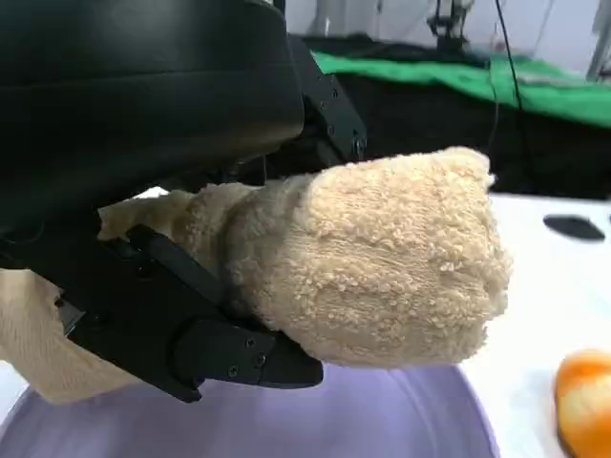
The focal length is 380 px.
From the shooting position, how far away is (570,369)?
19.7 centimetres

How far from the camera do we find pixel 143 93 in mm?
58

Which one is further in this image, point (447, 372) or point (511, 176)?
point (511, 176)

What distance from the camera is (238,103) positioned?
0.069 metres

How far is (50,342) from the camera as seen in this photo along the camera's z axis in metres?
0.104

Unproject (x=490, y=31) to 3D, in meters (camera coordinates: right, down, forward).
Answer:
(0.728, -0.808, 1.505)

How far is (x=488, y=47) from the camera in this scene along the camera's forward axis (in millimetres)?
1480

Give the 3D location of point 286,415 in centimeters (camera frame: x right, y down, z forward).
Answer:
(-1.1, 9.0, 18.1)

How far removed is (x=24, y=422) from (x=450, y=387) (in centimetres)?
18.4

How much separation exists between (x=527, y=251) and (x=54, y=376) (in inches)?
14.33

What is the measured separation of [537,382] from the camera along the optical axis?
8.32 inches

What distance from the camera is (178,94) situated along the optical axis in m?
0.061

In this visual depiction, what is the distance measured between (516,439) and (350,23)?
1.874 m

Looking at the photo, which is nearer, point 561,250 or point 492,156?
point 561,250

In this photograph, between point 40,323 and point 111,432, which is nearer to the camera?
point 40,323

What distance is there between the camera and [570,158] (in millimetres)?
709
